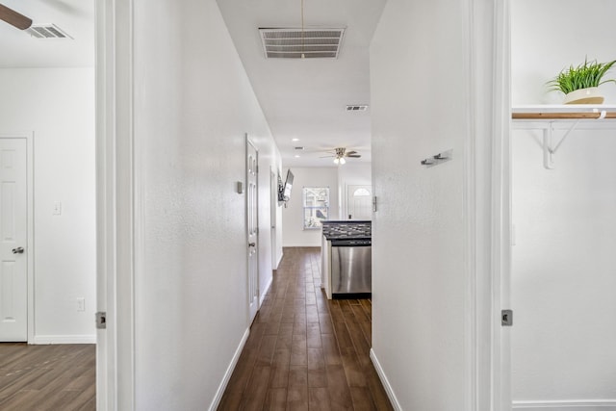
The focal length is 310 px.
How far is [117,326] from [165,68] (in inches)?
41.3

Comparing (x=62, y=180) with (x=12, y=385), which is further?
(x=62, y=180)

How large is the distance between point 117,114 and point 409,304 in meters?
1.64

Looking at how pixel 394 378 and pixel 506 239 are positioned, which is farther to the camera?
pixel 394 378

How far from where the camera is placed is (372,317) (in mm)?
2693

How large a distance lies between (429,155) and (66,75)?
133 inches

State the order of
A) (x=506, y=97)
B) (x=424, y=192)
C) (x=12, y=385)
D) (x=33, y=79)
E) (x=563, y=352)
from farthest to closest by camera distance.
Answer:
(x=33, y=79), (x=12, y=385), (x=563, y=352), (x=424, y=192), (x=506, y=97)

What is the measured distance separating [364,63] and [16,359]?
4.11 metres

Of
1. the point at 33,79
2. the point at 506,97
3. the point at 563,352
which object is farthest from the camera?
the point at 33,79

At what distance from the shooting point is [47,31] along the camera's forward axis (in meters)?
2.32

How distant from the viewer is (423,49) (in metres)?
1.53

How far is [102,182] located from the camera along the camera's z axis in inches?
41.6

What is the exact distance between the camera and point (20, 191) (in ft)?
9.73

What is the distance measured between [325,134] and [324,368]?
4.33m

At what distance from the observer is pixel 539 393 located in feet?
6.14

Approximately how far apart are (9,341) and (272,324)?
2.51 m

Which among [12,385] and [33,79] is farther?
[33,79]

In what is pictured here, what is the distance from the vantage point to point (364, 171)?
9867 millimetres

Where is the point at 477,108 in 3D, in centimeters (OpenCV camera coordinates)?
(58, -33, 107)

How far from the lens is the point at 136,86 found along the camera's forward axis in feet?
3.61

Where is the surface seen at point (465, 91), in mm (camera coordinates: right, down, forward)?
(557, -402, 1108)

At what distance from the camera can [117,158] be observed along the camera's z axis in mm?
1061

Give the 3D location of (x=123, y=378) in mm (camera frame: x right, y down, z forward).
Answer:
(-619, 582, 1051)
